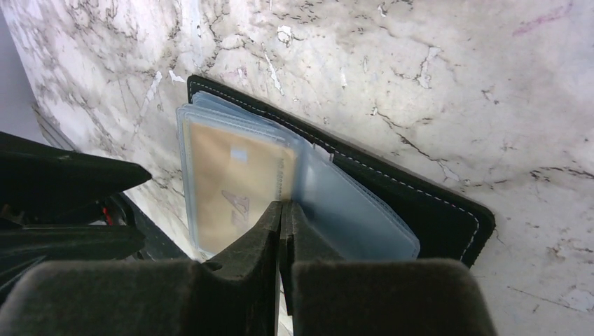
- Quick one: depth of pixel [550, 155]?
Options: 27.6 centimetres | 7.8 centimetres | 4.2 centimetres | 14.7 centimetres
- 7.8 centimetres
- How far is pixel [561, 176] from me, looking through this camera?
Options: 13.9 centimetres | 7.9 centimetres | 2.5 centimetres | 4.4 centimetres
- 7.9 centimetres
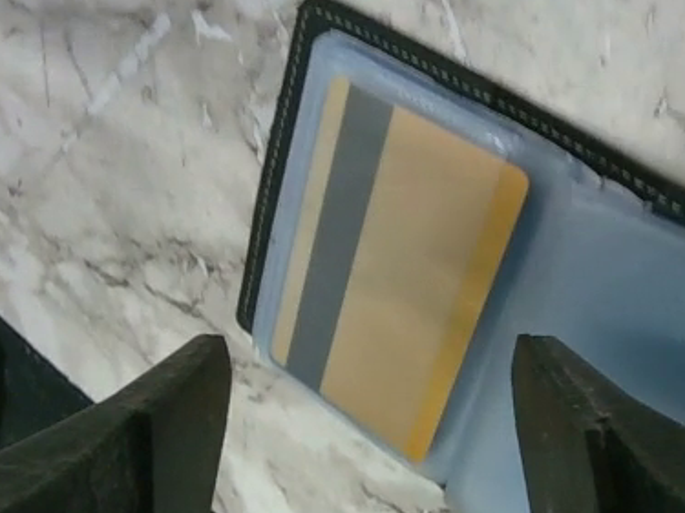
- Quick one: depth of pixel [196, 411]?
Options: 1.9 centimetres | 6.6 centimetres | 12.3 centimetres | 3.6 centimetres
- 12.3 centimetres
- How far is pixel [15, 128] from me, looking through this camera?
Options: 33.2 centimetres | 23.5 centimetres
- 33.2 centimetres
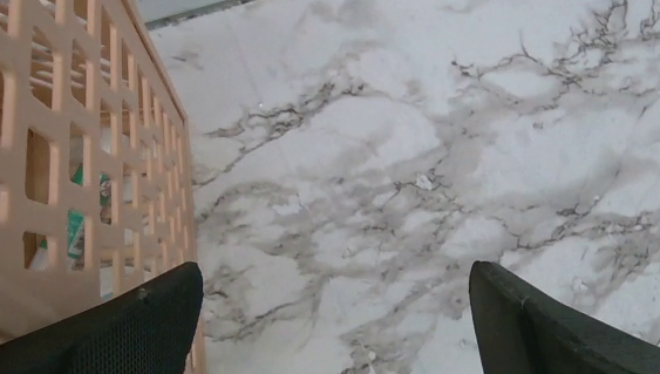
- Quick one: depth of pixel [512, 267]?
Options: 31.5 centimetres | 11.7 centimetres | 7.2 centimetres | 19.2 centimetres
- 31.5 centimetres
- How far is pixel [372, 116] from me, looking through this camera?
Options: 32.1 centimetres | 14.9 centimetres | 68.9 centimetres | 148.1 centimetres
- 32.1 centimetres
